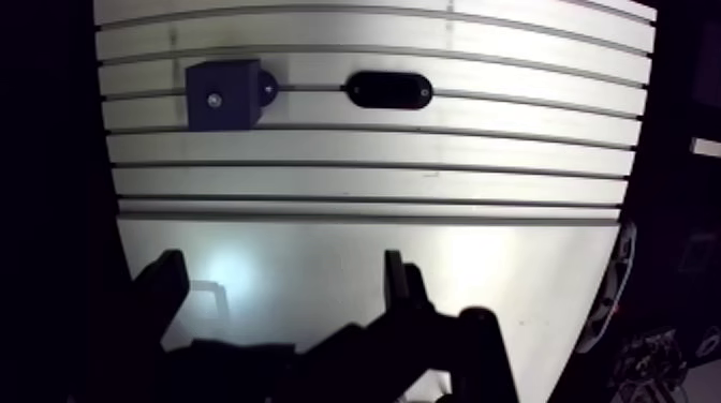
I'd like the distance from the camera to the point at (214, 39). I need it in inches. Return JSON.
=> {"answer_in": 18}
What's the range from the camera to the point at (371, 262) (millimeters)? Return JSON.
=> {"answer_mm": 588}
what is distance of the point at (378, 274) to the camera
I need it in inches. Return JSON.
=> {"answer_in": 24}
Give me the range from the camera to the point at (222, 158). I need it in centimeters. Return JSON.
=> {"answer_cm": 52}
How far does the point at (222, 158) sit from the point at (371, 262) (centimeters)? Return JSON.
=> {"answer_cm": 25}
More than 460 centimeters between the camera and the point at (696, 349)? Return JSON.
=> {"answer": false}
